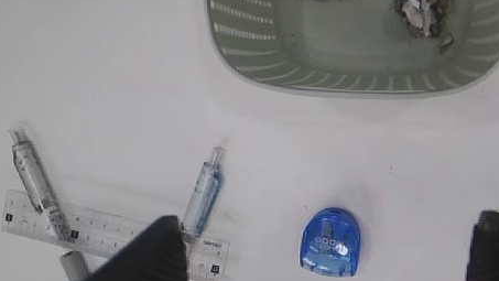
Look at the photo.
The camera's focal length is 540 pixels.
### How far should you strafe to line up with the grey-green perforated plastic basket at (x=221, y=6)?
left: 0.050 m

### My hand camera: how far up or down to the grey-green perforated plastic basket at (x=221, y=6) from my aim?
up: 0.008 m

